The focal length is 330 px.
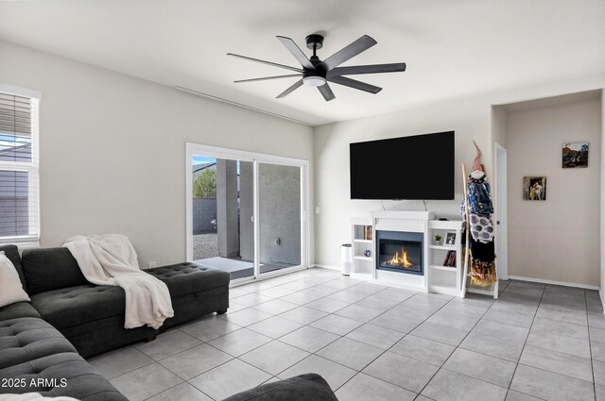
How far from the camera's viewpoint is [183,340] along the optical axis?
3141 mm

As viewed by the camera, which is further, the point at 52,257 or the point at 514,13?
the point at 52,257

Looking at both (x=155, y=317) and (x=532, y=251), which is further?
(x=532, y=251)

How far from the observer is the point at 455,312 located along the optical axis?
3.88m

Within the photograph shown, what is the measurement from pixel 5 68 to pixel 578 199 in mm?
7009

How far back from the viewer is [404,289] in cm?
491

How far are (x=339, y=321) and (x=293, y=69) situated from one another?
2601 mm

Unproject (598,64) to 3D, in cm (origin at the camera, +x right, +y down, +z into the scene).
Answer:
(321, -148, 361)

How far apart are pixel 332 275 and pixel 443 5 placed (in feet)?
14.3

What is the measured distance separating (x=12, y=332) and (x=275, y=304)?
263cm

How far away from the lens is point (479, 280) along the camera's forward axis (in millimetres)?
4309

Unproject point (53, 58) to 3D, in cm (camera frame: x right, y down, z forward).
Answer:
(-248, -142, 331)

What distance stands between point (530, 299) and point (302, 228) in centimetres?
366

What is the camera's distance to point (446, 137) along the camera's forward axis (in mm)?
4672

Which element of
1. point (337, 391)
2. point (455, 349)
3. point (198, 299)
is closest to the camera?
point (337, 391)

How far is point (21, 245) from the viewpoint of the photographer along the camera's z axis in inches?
123

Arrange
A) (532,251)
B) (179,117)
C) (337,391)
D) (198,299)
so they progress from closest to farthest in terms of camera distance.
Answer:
1. (337,391)
2. (198,299)
3. (179,117)
4. (532,251)

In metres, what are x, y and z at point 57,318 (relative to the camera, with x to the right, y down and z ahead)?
(-1.85, 0.89, 2.50)

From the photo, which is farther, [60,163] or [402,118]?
[402,118]

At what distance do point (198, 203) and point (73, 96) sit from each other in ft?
6.17

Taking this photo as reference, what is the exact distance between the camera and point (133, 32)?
9.40 feet

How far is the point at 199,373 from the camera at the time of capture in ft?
8.34

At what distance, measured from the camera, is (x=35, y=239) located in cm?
320
